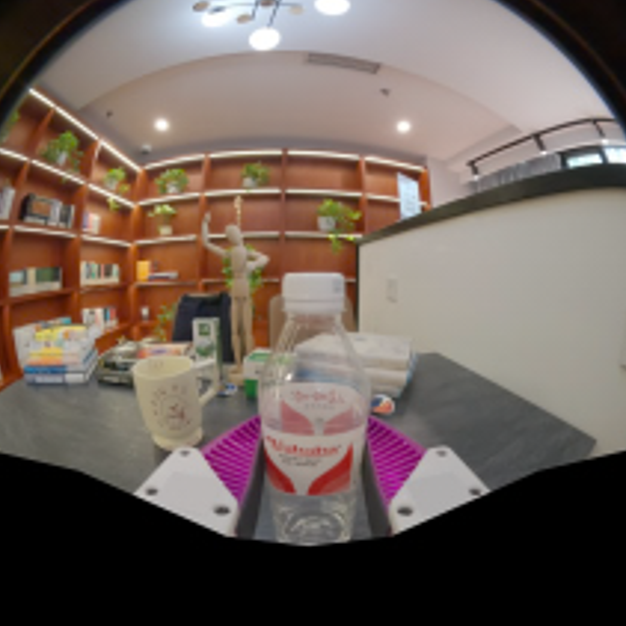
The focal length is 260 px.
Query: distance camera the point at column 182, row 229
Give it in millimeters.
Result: The camera is 2298 millimeters from the point at column 182, row 229.
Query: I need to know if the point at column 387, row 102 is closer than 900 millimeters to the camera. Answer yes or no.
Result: no
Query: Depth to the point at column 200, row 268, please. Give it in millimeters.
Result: It's about 2252 millimeters away.
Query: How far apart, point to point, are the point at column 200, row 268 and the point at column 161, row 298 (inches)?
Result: My estimate is 23.8 inches.
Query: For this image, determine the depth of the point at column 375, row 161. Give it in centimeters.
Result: Close to 234.5 centimeters.
